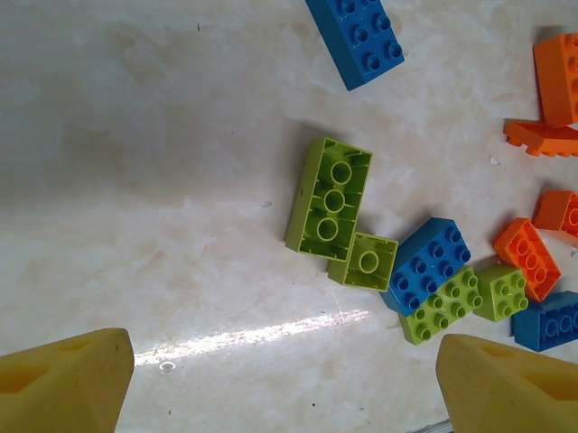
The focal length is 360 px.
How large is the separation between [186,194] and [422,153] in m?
0.157

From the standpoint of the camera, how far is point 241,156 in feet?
0.648

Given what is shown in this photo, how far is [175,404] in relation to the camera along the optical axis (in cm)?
19.7

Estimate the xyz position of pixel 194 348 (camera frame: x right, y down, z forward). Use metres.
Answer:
(-0.049, 0.072, 0.198)

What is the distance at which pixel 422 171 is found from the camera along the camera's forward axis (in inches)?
9.48

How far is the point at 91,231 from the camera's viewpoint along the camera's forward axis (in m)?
0.175

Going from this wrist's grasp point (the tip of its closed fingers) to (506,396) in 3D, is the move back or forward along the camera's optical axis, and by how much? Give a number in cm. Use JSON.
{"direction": "back", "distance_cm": 2.7}

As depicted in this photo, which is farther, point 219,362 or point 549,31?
point 549,31

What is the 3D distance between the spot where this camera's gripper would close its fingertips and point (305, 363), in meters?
0.142

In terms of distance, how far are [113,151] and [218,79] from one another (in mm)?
66

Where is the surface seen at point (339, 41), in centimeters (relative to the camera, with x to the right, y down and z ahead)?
(3.1, -10.0, 19.7)

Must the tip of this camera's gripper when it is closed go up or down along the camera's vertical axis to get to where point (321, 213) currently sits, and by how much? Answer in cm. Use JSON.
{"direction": "up", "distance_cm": 3.8}

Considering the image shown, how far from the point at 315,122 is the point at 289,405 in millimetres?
176

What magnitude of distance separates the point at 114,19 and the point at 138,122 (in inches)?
1.95

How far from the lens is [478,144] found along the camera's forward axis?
0.839ft

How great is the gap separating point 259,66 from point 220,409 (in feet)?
0.650

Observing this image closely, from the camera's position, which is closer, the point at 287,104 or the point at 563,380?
the point at 563,380

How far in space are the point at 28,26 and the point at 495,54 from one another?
28.6 centimetres

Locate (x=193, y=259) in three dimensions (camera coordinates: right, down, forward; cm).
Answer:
(-4.9, 2.2, 19.4)

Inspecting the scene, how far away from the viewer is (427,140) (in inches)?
9.45

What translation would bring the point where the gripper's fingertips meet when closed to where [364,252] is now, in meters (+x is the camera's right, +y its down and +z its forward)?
(0.046, -0.015, 0.112)

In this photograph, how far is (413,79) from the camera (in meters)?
0.232

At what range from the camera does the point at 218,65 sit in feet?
0.619

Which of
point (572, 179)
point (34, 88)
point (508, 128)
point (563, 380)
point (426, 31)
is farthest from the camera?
point (572, 179)

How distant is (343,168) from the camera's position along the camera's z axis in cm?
19.9

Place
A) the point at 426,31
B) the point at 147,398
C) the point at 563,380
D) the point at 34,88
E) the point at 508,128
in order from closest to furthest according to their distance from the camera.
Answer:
the point at 563,380 < the point at 34,88 < the point at 147,398 < the point at 426,31 < the point at 508,128

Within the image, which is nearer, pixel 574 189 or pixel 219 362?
pixel 219 362
